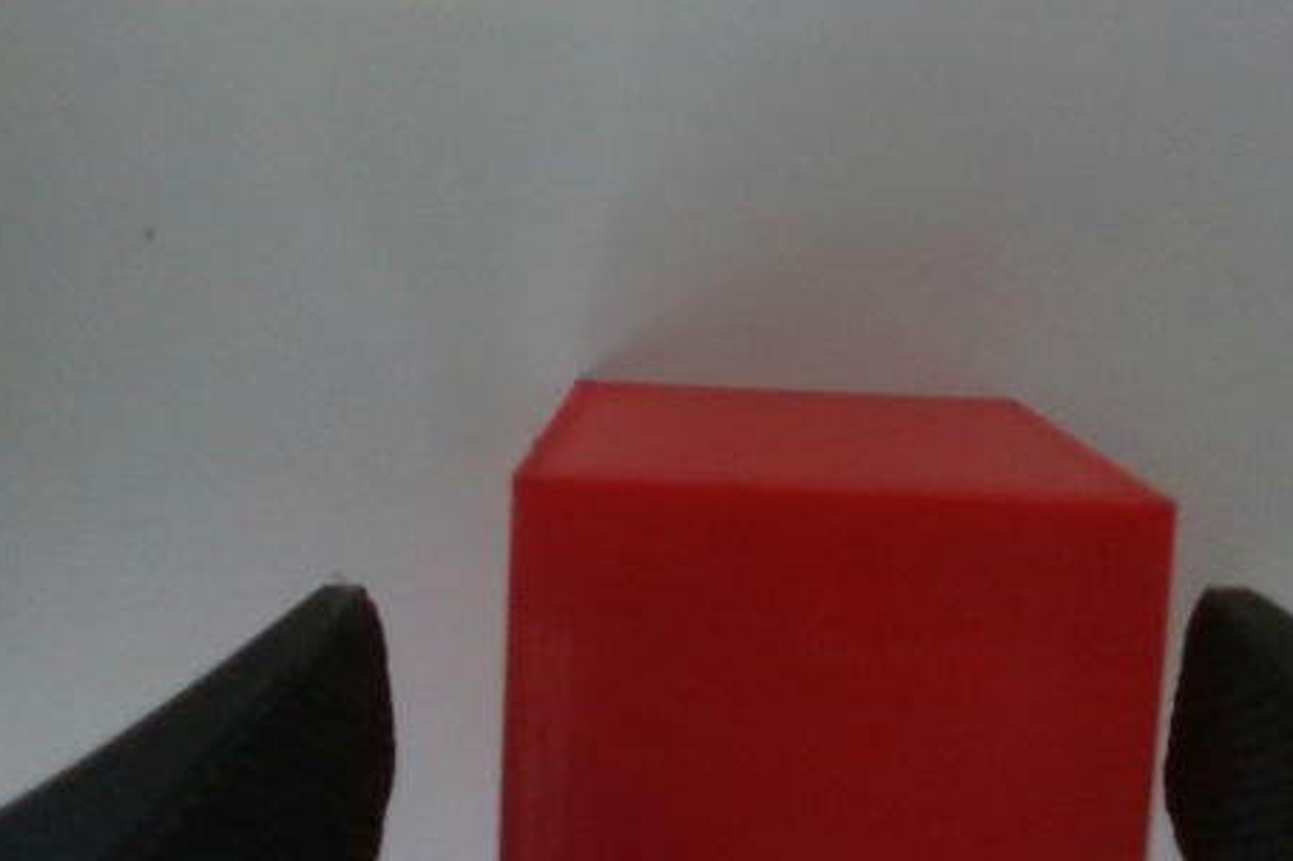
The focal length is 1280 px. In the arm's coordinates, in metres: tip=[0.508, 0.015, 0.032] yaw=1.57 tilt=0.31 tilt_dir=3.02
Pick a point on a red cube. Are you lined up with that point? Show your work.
Red cube: pixel (831, 620)
Spot straight below the gripper: (771, 702)
Offset right in the image ≈ 0.003 m
Offset up in the image ≈ 0.014 m
Image right, in the arm's axes = (cos(yaw), sin(yaw)) = (cos(1.57), sin(1.57)) = (0.001, 1.000)
Image up, in the arm's axes = (-sin(yaw), cos(yaw)) = (-1.000, 0.001)
Move = offset right * image right + offset up * image up = 0.003 * (0.001, 1.000) + 0.014 * (-1.000, 0.001) = (-0.014, 0.003) m
Goal = tip + move = (0.508, 0.015) + (-0.014, 0.003) = (0.494, 0.018) m
Distance to move = sqrt((-0.014)^2 + 0.003^2) = 0.014 m
Lined up (within 0.02 m)? 0.014 < 0.02, so yes
